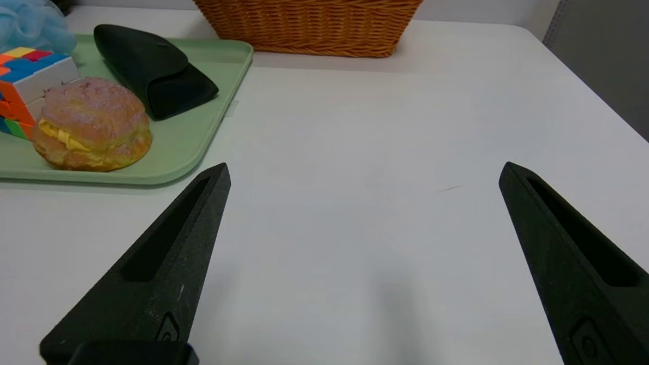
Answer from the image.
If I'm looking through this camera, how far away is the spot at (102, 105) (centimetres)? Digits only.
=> 25.1
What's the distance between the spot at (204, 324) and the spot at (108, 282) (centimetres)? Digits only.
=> 12.7
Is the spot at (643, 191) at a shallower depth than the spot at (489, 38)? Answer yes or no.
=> yes
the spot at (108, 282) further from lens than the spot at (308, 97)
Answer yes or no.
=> no
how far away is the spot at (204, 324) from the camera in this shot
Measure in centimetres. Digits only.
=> 18.5
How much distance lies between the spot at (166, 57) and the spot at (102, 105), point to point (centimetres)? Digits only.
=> 11.6
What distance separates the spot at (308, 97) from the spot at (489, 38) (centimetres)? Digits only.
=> 32.4
